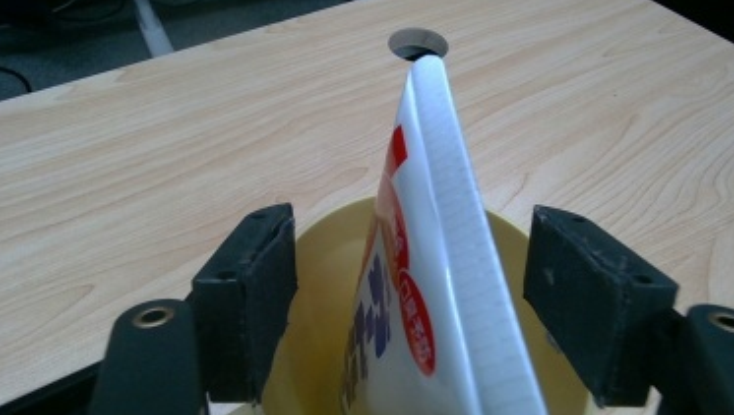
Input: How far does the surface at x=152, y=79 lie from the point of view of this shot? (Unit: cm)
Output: 31.3 centimeters
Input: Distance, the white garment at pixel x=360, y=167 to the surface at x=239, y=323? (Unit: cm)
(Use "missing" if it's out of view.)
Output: missing
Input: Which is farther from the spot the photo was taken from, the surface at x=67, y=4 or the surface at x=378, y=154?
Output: the surface at x=67, y=4
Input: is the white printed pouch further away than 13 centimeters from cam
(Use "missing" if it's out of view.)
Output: nope
